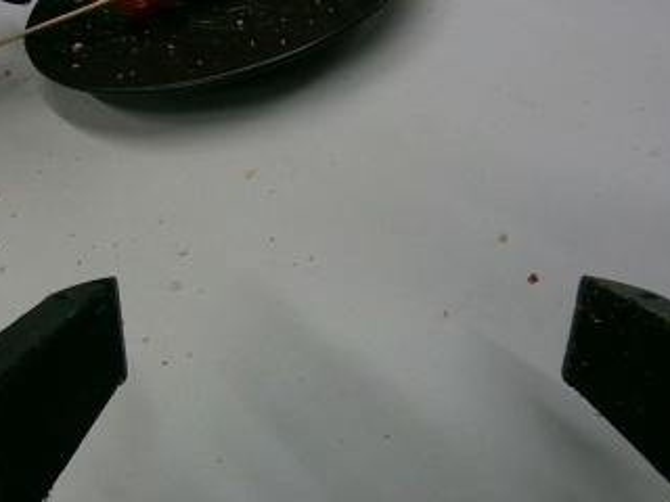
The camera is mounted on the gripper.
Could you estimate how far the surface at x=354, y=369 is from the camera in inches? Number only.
4.8
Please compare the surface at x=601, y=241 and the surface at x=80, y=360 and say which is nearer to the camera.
surface at x=80, y=360
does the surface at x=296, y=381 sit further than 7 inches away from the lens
nope
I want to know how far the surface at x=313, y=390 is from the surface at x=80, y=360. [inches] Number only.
2.5
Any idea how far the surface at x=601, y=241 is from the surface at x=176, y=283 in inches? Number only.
5.1
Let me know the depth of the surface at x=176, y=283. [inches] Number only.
5.7
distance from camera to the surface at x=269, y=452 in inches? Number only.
4.4
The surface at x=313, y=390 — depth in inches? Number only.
4.7
